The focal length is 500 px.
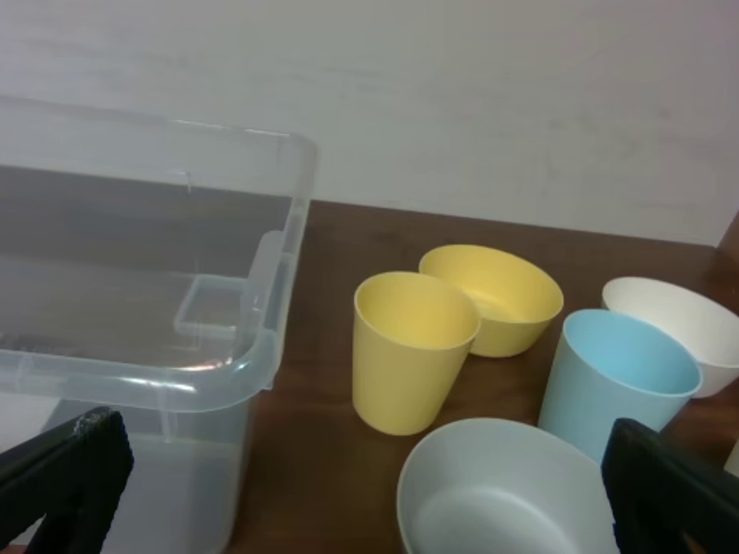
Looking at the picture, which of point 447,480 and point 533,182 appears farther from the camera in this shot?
point 533,182

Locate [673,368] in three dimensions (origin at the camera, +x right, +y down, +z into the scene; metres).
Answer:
(0.174, 0.052, 0.288)

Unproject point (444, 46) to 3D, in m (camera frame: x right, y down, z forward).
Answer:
(0.077, -0.238, 0.516)

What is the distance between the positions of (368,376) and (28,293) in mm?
283

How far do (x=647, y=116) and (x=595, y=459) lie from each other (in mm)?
450

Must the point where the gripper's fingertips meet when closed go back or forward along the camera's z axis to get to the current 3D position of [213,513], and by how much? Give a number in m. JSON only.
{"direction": "forward", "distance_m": 0.116}

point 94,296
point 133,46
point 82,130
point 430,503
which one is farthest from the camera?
point 133,46

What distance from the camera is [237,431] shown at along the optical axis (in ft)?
0.597

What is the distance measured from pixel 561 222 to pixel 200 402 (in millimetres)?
579

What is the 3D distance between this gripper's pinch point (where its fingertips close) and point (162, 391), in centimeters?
8.4

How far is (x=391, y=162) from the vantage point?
58.0 centimetres

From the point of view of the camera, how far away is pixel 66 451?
0.078 metres

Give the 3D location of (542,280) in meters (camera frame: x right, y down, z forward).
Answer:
(0.146, 0.003, 0.423)

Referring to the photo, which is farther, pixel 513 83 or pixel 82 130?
pixel 513 83

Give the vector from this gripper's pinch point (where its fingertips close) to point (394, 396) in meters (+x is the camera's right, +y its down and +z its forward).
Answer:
(0.017, 0.036, 0.199)

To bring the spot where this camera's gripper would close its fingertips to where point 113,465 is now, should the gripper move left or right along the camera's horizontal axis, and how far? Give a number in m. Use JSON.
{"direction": "left", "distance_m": 0.045}

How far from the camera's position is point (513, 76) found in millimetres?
540

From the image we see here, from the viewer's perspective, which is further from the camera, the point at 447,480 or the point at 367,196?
the point at 367,196

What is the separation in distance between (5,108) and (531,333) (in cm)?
41.1

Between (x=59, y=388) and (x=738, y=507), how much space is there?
0.165 metres

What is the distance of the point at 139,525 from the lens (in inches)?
7.96

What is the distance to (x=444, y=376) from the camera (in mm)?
286

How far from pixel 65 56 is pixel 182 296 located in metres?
0.313

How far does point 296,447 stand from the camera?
299 mm

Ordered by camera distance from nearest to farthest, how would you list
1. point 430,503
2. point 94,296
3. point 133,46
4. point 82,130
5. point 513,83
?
point 430,503, point 82,130, point 94,296, point 133,46, point 513,83

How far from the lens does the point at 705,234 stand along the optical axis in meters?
0.662

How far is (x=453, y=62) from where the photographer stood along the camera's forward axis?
526 millimetres
